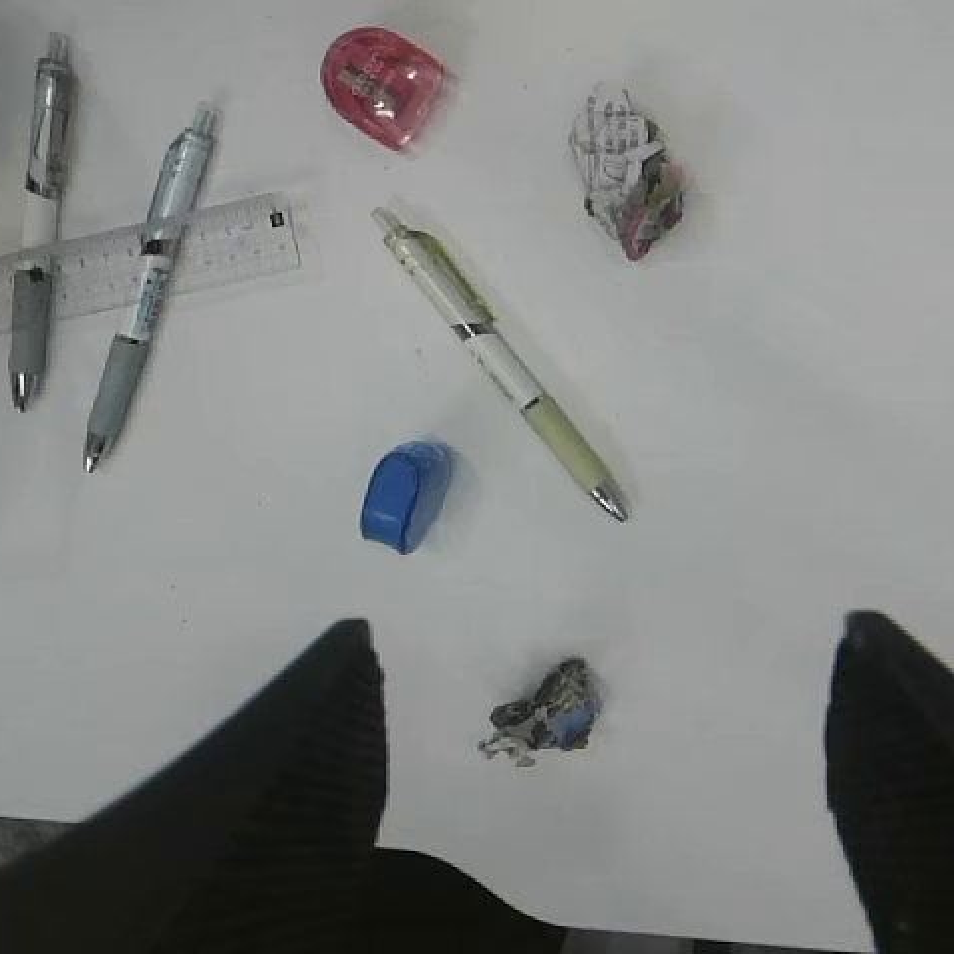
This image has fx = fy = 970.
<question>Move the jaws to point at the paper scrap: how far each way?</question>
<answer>Left: 1.5 cm, down: 15.8 cm</answer>
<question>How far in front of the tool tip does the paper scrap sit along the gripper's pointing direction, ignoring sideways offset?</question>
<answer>17.3 cm</answer>
